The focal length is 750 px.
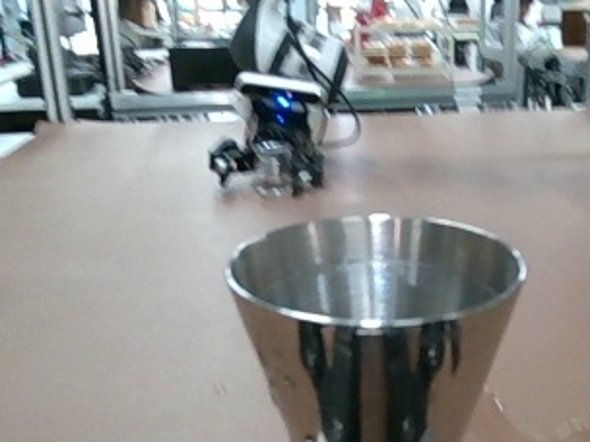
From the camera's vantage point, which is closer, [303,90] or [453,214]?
[453,214]

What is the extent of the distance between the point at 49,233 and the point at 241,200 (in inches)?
8.91

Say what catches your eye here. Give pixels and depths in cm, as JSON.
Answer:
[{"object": "metal cup", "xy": [375, 363], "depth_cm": 10.2}]

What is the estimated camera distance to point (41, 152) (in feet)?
4.482

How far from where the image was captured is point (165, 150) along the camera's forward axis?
132.9 cm

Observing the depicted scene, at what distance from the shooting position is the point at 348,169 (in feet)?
3.718

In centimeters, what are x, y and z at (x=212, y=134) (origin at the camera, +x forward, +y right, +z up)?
(147.6, -14.7, 16.0)

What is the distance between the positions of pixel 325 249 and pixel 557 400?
0.354 m

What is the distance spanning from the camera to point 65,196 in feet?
3.410

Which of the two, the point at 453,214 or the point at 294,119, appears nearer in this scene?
the point at 453,214

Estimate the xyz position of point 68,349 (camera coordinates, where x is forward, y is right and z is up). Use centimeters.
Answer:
(56.5, -15.8, -9.3)

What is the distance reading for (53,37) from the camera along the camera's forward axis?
1.582 meters

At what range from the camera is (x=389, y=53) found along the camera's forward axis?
8.222 ft

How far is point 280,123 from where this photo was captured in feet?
3.311

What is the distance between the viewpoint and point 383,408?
4.13 inches

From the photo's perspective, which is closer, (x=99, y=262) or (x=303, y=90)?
(x=99, y=262)

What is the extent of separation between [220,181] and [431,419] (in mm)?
967

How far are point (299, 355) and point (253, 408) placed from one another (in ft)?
1.223
